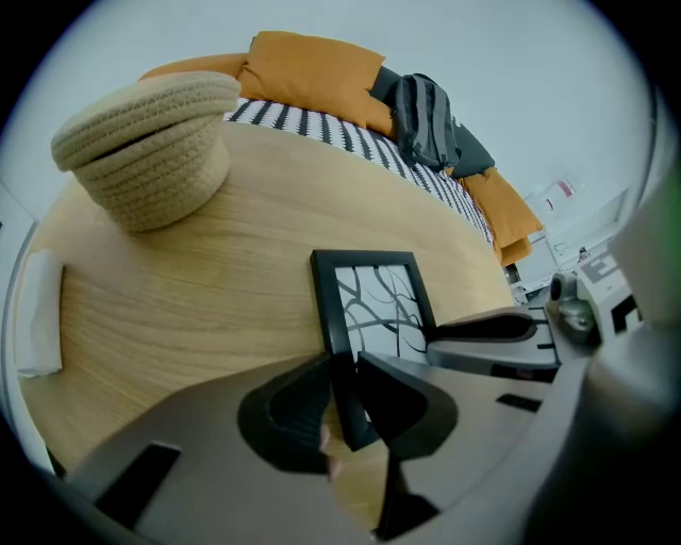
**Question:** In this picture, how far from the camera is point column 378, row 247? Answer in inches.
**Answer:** roughly 6.5 in

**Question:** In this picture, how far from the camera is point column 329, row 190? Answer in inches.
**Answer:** roughly 6.7 in

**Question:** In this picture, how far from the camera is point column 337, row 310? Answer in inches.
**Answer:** roughly 4.6 in

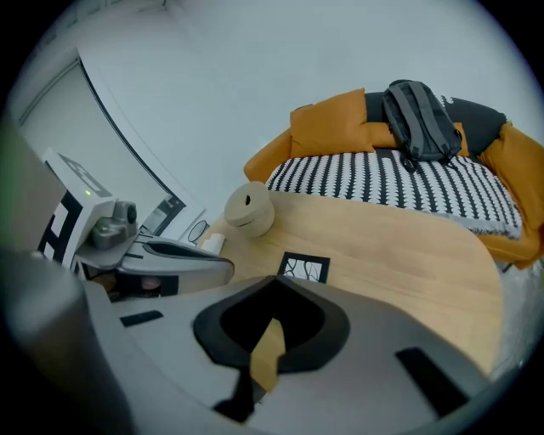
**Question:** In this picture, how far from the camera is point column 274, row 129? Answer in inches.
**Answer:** roughly 42.6 in

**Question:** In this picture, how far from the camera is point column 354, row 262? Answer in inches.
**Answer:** roughly 9.1 in

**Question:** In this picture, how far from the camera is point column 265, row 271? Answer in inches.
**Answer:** roughly 12.2 in

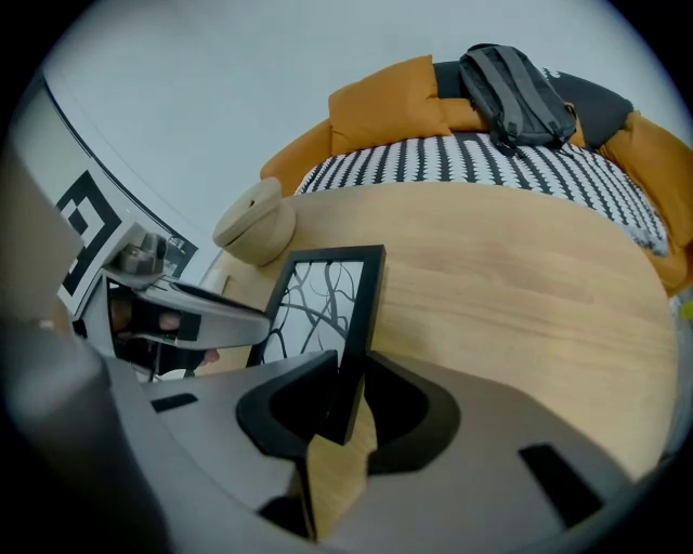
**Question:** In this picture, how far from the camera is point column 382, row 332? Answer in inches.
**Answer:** roughly 5.8 in

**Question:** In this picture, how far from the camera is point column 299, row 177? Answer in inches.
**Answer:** roughly 23.2 in

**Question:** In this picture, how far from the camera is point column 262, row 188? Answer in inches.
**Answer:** roughly 11.7 in

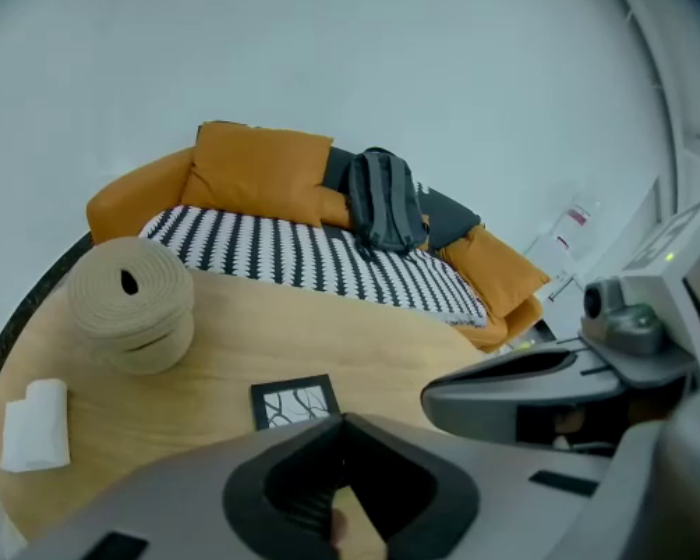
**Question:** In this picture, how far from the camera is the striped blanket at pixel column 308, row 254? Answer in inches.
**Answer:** roughly 25.2 in

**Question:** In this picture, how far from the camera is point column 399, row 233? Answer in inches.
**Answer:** roughly 32.6 in

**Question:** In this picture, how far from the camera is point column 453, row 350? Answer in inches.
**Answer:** roughly 17.6 in

